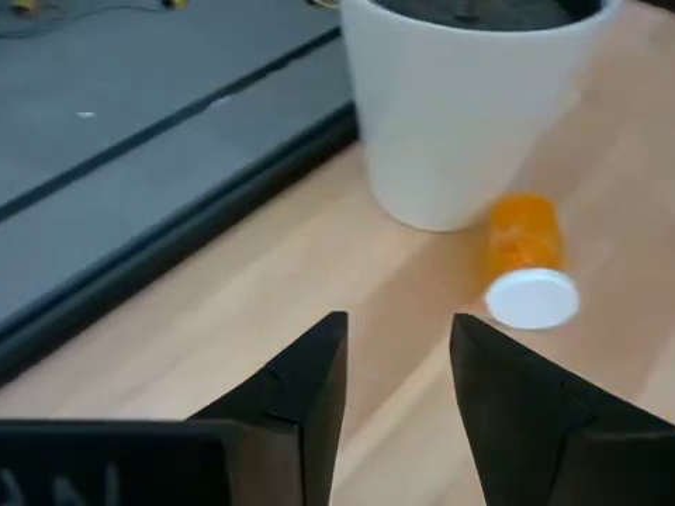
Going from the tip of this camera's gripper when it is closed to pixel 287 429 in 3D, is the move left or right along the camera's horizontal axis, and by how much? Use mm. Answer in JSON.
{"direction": "left", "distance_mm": 22}

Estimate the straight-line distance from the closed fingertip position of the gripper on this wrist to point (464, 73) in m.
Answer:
0.132

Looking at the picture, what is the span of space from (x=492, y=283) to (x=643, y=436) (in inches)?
7.98

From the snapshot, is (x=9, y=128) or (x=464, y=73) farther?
(x=9, y=128)

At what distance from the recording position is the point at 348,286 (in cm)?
27.0

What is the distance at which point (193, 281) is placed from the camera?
274mm

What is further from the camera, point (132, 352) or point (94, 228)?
point (94, 228)

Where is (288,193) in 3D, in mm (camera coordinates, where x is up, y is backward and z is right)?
(41, -318, -33)

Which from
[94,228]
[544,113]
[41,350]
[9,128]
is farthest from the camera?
[9,128]

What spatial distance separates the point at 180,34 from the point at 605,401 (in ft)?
8.651

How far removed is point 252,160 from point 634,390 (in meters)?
0.266

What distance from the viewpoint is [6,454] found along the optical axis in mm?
36

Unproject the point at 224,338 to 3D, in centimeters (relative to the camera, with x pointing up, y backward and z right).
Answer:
(-4.7, -25.1, -6.2)

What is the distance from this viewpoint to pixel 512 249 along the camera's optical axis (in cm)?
23.9

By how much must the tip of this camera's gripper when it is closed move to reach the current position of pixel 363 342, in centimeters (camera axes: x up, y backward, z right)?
(-2.8, -13.9, -0.1)

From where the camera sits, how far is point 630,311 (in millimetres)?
255

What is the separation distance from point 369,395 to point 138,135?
1.843 meters

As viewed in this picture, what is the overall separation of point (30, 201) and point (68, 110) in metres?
0.538

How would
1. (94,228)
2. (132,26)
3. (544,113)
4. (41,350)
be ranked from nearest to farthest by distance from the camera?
(544,113), (41,350), (94,228), (132,26)

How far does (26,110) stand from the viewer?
1.929 m

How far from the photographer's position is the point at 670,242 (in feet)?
0.935

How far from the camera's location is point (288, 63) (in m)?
2.127

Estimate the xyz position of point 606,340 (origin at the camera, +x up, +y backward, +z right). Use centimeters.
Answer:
(-4.9, -24.4, 15.0)

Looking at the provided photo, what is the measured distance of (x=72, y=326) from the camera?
0.832 ft

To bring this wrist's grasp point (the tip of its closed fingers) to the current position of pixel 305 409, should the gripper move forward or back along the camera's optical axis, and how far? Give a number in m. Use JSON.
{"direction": "back", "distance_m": 0.044}

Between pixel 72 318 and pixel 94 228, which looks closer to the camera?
pixel 72 318

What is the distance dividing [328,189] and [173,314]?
131 millimetres
